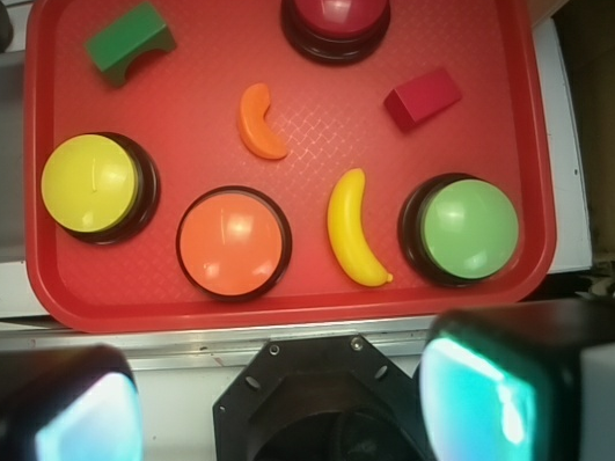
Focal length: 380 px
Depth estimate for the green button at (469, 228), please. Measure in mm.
278 millimeters
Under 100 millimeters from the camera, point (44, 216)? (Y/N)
N
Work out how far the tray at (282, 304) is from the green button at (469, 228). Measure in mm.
147 millimeters
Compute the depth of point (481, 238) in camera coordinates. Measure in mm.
279 millimeters
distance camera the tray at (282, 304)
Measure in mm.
287 millimeters
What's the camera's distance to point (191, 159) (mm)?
295 millimeters
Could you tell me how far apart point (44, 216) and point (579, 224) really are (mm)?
440 millimeters
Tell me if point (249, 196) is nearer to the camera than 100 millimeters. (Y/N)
N
